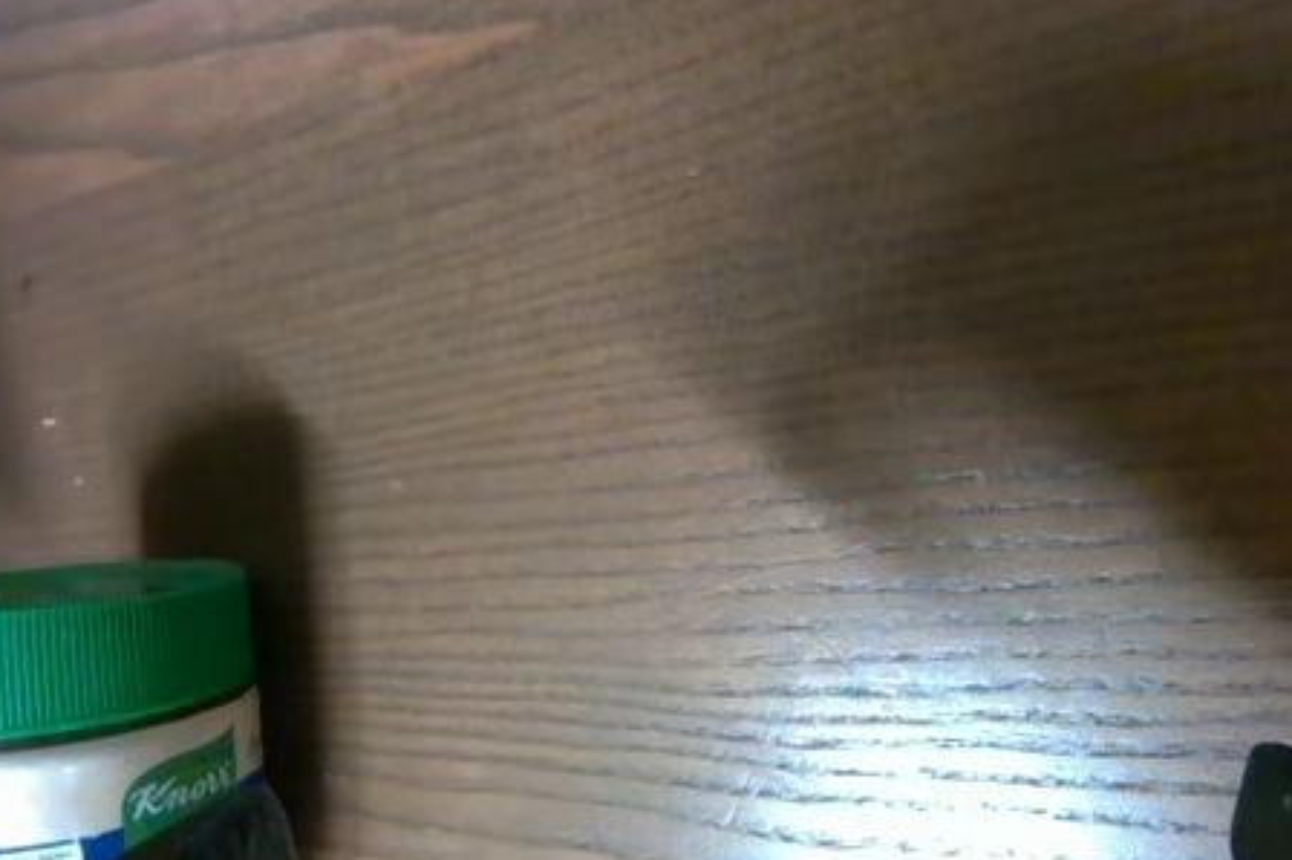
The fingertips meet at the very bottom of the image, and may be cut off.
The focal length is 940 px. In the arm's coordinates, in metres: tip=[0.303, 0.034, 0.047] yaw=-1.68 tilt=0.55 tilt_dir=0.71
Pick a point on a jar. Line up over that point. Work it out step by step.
Jar: pixel (38, 746)
Spot straight below the gripper: (895, 702)
Error right in the picture ≈ -0.137 m
Error up in the picture ≈ -0.012 m
Picture right, in the arm's axes = (cos(yaw), sin(yaw)) = (cos(-1.68), sin(-1.68)) = (-0.109, -0.994)
Picture up, in the arm's axes = (-sin(yaw), cos(yaw)) = (0.994, -0.109)
Move = error right · picture right + error up · picture up = -0.137 · (-0.109, -0.994) + (-0.012) · (0.994, -0.109) = (0.003, 0.137) m
New position = tip + move = (0.303, 0.034) + (0.003, 0.137) = (0.306, 0.171) m
Distance to move = √(0.003² + 0.137²) = 0.137 m
Already lined up (within 0.02 m)? 0.137 ≥ 0.02, so no
